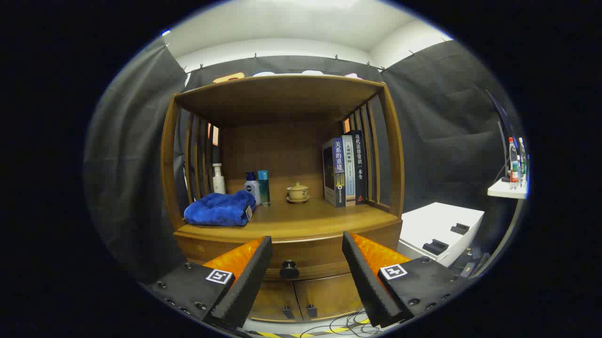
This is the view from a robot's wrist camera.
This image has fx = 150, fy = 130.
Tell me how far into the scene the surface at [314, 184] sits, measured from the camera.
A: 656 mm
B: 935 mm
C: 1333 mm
A

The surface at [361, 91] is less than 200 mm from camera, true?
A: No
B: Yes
A

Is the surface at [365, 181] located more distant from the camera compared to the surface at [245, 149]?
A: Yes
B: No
B

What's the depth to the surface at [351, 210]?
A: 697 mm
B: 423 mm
B

